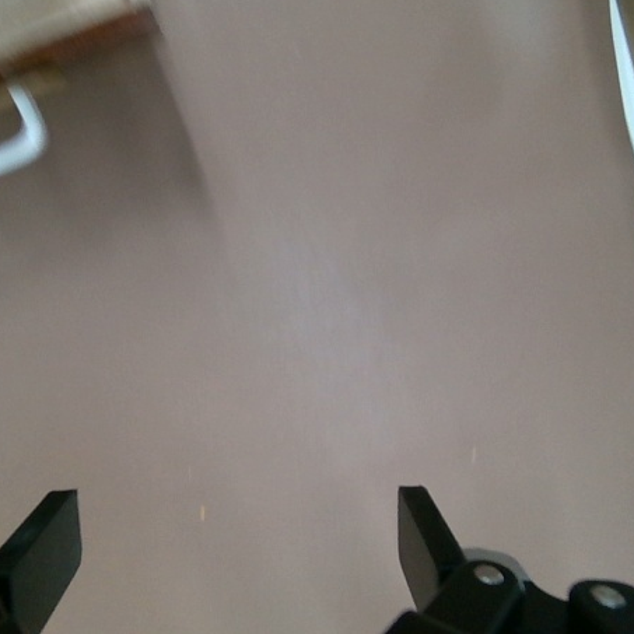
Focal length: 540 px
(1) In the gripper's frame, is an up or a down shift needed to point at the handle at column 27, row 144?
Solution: up
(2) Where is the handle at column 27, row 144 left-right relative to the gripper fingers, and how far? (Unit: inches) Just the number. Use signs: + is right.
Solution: -7.2
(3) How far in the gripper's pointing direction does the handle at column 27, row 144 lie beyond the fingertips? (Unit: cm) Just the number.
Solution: 28.4
